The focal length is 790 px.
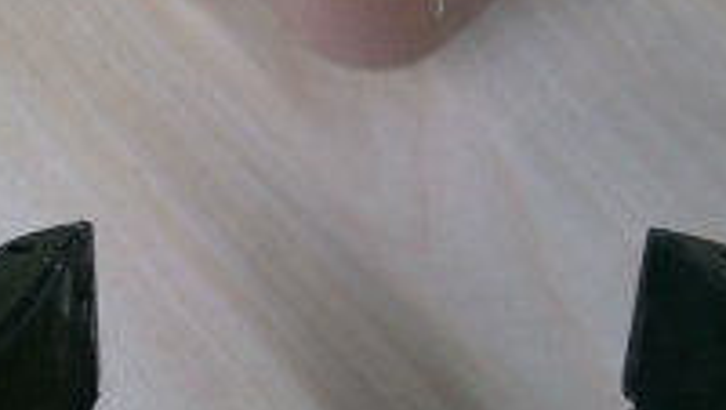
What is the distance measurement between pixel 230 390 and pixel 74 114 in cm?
6.7

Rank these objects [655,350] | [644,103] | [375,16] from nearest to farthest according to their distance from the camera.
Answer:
[655,350] < [375,16] < [644,103]

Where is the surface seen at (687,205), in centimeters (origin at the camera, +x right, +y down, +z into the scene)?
(6.3, 0.0, 16.1)

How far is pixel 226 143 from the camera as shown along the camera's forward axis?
0.533ft

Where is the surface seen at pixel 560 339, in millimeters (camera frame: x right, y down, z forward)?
(37, 26, 155)

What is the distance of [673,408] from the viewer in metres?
0.09

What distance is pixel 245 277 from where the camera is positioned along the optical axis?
0.16m

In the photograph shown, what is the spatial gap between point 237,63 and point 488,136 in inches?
2.13

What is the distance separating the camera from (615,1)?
0.553 ft

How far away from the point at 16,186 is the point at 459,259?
0.09 metres

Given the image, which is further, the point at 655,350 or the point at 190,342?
the point at 190,342

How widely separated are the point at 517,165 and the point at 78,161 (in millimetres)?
91

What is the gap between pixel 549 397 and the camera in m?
0.15

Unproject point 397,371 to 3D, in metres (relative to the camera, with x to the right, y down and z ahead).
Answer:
(0.006, 0.032, 0.154)

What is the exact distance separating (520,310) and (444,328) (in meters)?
0.01

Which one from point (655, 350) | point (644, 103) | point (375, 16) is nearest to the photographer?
point (655, 350)

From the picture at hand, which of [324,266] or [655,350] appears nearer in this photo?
[655,350]

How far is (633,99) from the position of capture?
0.540ft

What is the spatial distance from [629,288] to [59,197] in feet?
0.38

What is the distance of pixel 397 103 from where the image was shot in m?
0.16

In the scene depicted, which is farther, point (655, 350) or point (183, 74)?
point (183, 74)

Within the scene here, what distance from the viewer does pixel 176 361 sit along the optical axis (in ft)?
0.51

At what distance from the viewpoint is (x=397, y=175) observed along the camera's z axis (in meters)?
0.16
